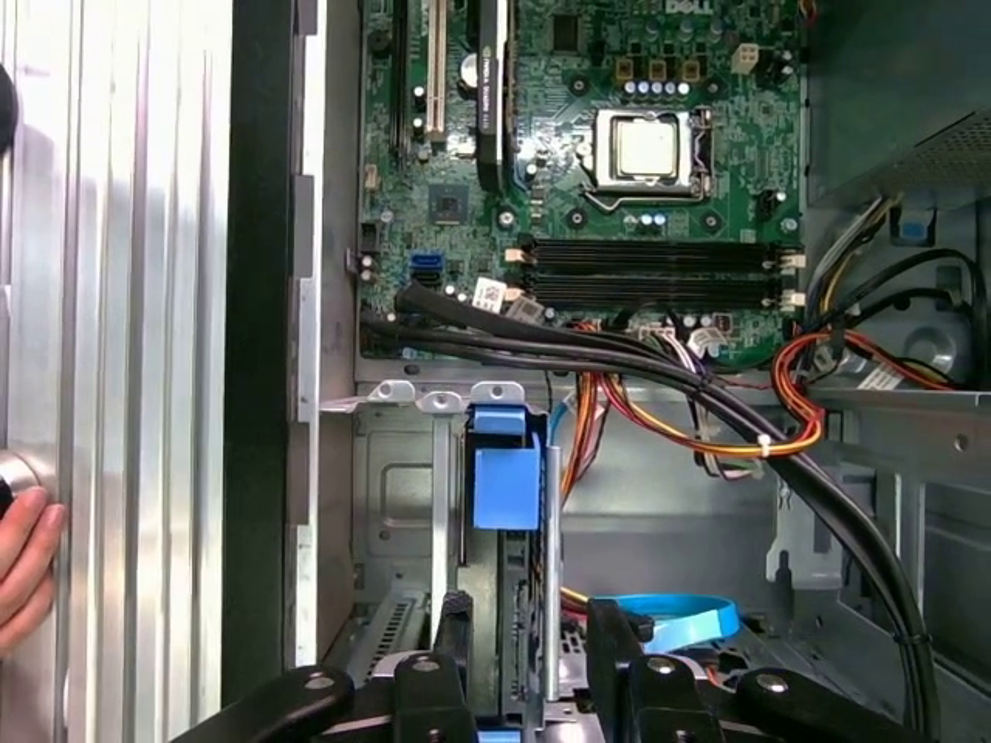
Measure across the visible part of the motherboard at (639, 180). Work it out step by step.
Real size ≈ 24.2 cm
Edges: (361, 175), (798, 183)
Size in pixels = √((798 - 361)² + (183 - 175)²) = 437 px
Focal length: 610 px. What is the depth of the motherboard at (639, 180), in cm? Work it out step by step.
Distance = focal length × real size / size in pixels = 610 × 24.2 / 437 = 33.8 cm
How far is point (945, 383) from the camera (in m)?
0.324
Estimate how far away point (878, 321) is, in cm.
34.7
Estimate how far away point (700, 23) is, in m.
0.339
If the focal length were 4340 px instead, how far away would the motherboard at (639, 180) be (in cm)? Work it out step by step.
Distance = focal length × real size / size in pixels = 4340 × 24.2 / 437 = 240.3 cm
